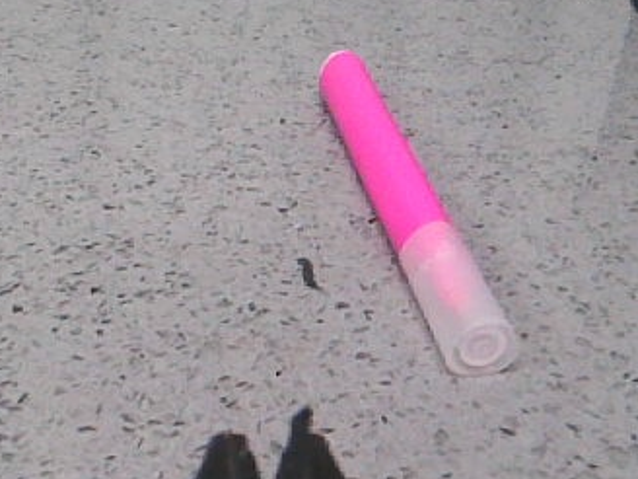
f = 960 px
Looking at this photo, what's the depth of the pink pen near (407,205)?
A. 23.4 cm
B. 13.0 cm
A
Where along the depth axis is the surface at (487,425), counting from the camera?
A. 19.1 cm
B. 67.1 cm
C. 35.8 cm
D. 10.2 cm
A
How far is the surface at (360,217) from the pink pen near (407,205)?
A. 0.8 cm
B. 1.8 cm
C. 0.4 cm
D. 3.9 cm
B
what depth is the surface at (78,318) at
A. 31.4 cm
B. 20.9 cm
B
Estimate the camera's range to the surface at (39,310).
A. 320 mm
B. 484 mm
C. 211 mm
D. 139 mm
C
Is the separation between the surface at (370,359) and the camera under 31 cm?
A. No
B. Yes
B
